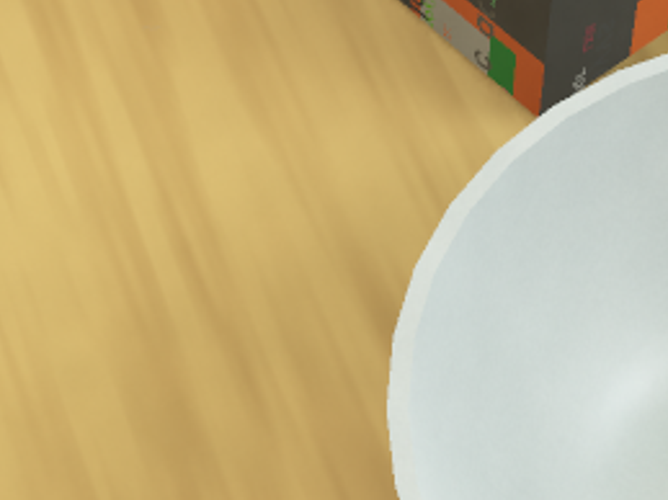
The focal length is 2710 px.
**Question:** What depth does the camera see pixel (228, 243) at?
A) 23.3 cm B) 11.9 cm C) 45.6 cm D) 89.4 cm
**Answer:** C

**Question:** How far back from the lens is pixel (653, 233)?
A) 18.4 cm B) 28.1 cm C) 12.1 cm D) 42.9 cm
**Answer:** D

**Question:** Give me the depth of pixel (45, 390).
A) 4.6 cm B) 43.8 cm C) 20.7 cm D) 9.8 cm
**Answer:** B

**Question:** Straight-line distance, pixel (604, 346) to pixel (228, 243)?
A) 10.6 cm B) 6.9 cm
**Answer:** B

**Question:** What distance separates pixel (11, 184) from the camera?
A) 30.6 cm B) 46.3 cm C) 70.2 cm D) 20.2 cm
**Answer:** B

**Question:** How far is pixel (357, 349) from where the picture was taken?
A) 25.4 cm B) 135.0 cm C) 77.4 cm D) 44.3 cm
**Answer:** D

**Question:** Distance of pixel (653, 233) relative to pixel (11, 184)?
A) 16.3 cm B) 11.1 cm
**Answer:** B

